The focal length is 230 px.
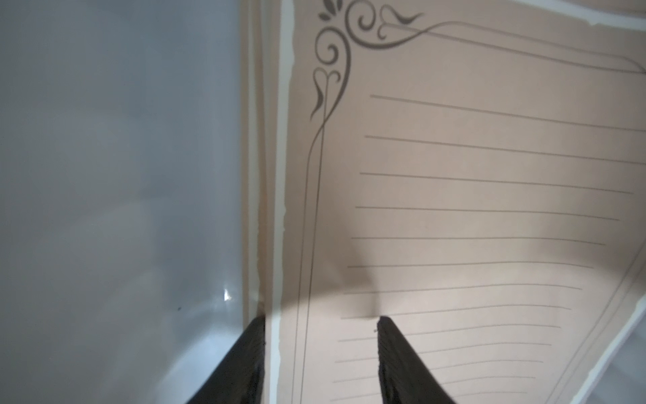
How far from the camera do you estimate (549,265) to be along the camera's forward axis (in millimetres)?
109

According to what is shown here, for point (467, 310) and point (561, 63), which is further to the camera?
point (467, 310)

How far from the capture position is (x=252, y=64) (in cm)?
6.4

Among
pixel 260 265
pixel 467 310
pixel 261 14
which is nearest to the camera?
pixel 261 14

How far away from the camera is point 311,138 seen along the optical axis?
0.073m

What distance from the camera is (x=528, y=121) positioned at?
82mm

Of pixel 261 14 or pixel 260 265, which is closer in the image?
pixel 261 14

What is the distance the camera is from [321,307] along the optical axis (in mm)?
94

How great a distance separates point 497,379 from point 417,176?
136 millimetres

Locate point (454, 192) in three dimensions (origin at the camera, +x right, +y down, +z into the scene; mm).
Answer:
(51, -3, 86)

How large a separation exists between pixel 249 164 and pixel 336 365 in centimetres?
9.4

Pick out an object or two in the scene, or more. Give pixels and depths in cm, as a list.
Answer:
- paper (472,210): 9.0 cm

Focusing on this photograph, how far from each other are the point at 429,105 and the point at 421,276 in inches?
2.51

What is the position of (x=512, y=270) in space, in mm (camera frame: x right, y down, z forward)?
(89, 31, 105)

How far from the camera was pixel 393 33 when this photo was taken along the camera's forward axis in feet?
0.220

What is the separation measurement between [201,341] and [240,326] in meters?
0.016

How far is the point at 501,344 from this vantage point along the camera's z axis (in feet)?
0.401

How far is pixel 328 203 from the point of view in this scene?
80 millimetres
